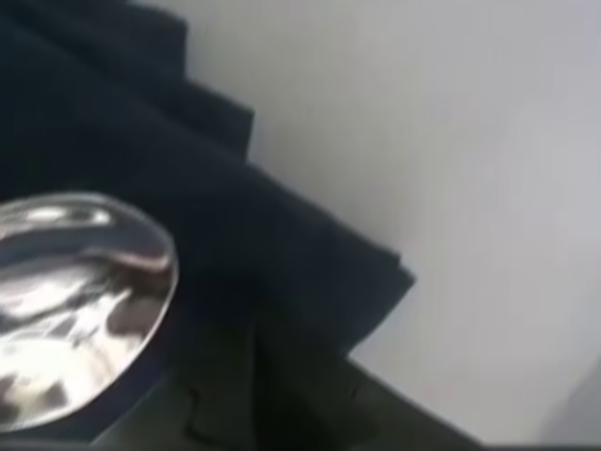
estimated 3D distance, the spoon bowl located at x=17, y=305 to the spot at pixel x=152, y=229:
25 mm
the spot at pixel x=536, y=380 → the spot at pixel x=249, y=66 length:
87 mm
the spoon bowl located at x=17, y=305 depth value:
90 mm
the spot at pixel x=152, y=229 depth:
94 mm
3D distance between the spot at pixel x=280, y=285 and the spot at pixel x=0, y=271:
48 mm
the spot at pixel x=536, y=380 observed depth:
131 mm
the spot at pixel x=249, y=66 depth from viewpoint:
94 mm
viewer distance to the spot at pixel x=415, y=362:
123 mm
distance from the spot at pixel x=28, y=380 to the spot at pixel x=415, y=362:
73 mm
